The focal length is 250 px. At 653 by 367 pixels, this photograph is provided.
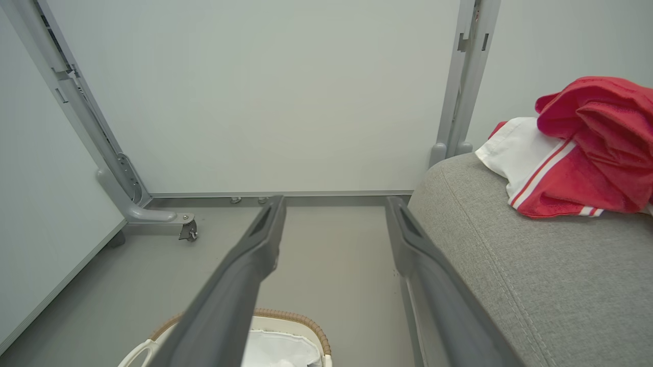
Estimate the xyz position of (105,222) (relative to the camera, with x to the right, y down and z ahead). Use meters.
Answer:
(-0.589, 0.106, 0.644)

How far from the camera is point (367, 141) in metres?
0.676

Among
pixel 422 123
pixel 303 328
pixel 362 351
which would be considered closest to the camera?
pixel 303 328

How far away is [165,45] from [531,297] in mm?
790

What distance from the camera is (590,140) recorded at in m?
0.251

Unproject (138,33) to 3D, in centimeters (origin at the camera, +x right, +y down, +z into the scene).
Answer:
(-43.8, -34.9, 55.9)

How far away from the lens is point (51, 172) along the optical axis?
0.518m

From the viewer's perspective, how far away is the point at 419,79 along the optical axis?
585 mm

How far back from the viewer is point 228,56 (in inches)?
22.95

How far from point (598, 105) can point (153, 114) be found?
86.4 centimetres

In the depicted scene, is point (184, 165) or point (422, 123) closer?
point (422, 123)

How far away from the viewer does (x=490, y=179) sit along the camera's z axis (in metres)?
0.335

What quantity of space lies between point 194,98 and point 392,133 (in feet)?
1.729

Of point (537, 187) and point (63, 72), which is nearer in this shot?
point (537, 187)

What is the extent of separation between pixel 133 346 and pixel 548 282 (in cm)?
69.3

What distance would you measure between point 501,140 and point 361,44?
37.2 cm

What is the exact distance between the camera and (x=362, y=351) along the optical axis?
0.442 meters

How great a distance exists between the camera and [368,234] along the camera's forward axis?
27.07 inches

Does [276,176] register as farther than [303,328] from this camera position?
Yes

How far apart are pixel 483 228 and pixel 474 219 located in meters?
0.016

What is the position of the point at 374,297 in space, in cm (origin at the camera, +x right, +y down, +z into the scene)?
(10.3, 24.5, 53.0)

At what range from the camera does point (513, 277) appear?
231mm

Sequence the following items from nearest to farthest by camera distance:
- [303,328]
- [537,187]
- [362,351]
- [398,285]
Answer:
[537,187]
[303,328]
[362,351]
[398,285]
